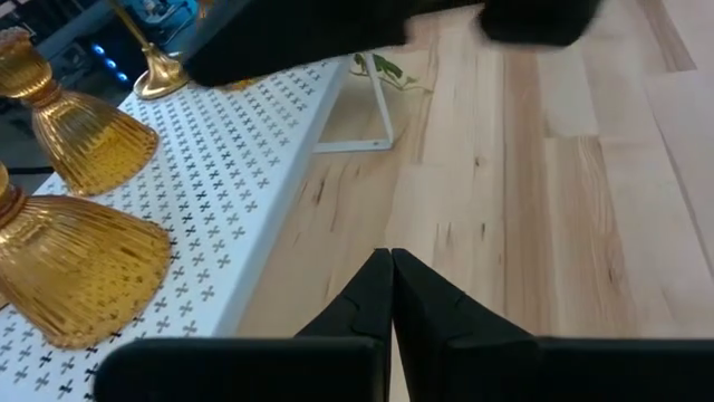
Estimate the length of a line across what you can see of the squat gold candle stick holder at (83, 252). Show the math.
Real size ≈ 6.1 cm
Opposite edges: (39, 328), (89, 203)
Apparent size = √((89 - 39)² + (328 - 203)²) = 135 px
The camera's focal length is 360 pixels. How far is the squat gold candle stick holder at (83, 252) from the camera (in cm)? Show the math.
Distance = focal length · real size / apparent size = 360 · 6.1 / 135 = 16.3 cm
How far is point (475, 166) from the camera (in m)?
0.37
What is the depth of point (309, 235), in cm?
37.2
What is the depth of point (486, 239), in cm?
30.9
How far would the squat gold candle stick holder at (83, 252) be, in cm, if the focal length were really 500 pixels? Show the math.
Distance = focal length · real size / apparent size = 500 · 6.1 / 135 = 22.6 cm
